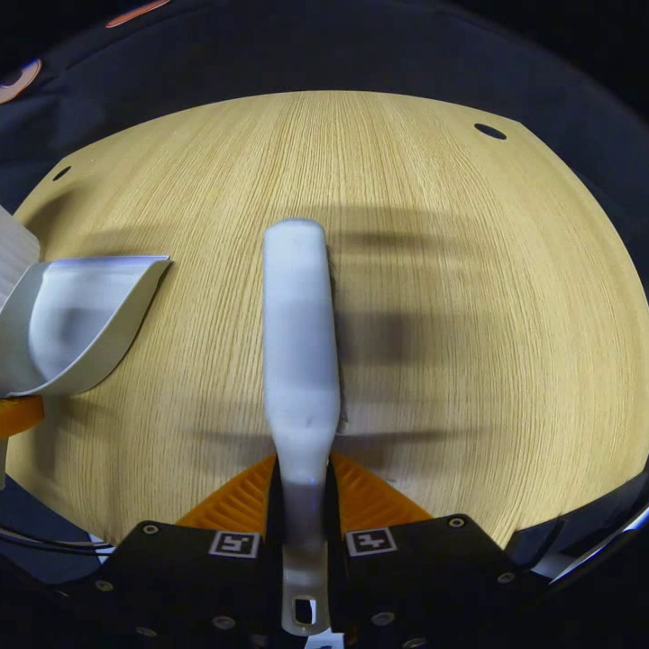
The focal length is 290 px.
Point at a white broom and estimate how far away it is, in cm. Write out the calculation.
Pixel: (300, 333)
Edges: (271, 433), (337, 429)
Apparent span = √((337 − 271)² + (433 − 429)²) = 66 px
Physical span ≈ 2.6 cm
Depth = focal length × physical span ÷ apparent span = 290 × 2.6 ÷ 66 = 11.4 cm
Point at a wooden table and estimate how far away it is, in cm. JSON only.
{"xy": [480, 315], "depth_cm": 15.4}
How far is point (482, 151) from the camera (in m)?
0.207
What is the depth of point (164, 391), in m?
0.170
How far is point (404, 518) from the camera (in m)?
0.075
